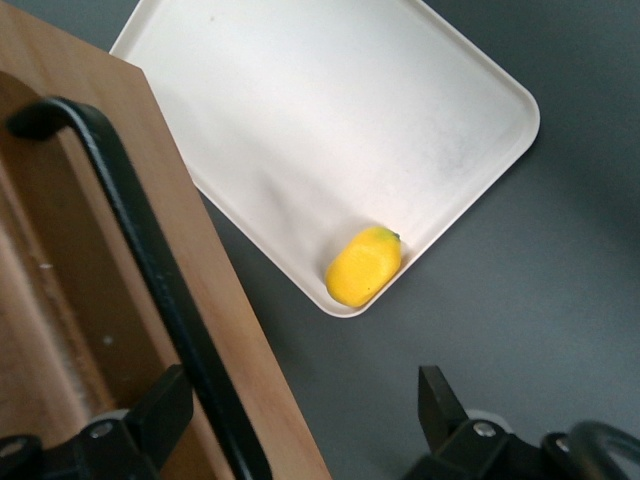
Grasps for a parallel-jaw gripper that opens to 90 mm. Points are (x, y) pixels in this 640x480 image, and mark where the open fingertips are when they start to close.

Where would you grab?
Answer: [[339, 237], [393, 289]]

